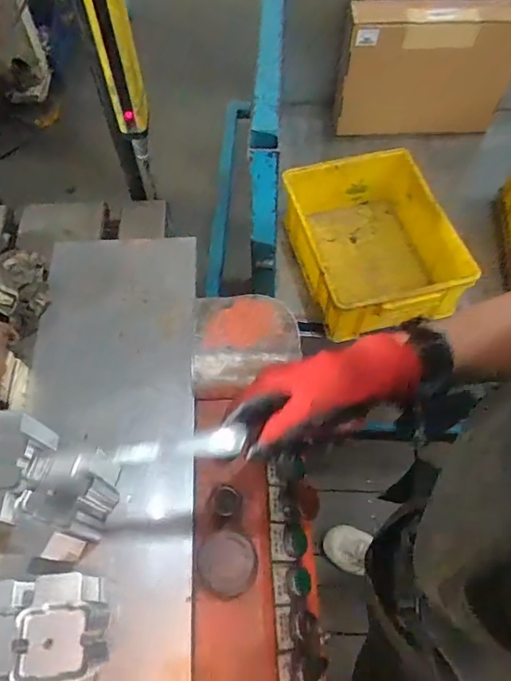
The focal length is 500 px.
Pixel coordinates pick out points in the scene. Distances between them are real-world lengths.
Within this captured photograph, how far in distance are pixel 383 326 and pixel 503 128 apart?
63.1 cm

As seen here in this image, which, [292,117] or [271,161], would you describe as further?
[292,117]

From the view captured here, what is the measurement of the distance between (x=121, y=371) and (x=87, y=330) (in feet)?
0.237

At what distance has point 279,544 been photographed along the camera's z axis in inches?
21.16

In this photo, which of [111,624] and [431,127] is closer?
[111,624]

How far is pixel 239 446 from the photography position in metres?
0.379

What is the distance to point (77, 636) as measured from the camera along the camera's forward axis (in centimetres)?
41.8

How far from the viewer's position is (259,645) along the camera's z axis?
1.580 feet

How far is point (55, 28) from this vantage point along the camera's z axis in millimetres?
2254

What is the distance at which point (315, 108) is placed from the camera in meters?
1.159

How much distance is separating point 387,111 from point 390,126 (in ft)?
0.154

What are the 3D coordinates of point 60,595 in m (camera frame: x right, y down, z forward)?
(-0.167, 0.219, 0.428)

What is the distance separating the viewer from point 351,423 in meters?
0.389

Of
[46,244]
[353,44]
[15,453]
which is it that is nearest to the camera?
[15,453]

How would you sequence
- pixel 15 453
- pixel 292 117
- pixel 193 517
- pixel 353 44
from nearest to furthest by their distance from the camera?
pixel 15 453
pixel 193 517
pixel 353 44
pixel 292 117

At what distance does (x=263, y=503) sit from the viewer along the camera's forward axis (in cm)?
54.5

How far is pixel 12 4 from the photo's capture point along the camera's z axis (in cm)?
187.4

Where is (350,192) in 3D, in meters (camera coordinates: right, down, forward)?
(0.200, -0.312, 1.047)

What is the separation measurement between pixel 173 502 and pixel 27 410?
20.8 centimetres

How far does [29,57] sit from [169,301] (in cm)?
203.7

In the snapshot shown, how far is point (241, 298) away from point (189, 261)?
0.390 feet

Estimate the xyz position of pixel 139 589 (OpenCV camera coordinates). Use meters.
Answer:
(-0.115, 0.248, 0.496)

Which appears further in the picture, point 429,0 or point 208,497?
point 429,0
